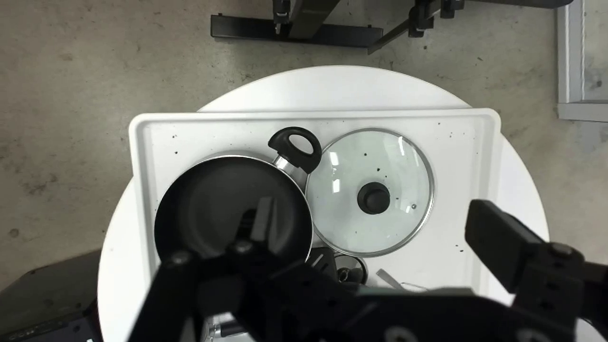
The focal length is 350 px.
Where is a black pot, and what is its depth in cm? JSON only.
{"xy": [218, 190], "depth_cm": 65.5}
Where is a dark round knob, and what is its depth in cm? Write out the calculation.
Location: (374, 195)
Opposite edges: (357, 198), (390, 198)
Size in pixels = 390 - 357 = 33 px
Real size: about 6.0 cm
Distance from the camera = focal length * real size / size in pixels = 350 * 6.0 / 33 = 63.6 cm
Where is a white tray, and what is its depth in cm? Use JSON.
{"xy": [454, 134], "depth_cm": 65.5}
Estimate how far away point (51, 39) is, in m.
1.331
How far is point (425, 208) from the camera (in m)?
0.673
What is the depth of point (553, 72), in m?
1.531
